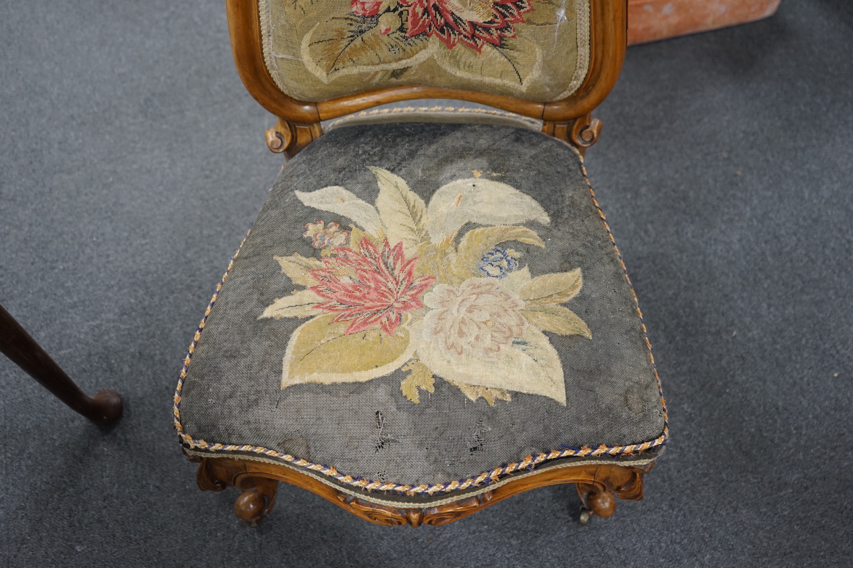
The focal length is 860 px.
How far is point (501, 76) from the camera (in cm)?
99.6
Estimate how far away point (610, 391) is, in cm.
85.5
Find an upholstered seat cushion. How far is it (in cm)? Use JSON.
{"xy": [424, 317], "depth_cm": 88.4}
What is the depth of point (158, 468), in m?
1.203
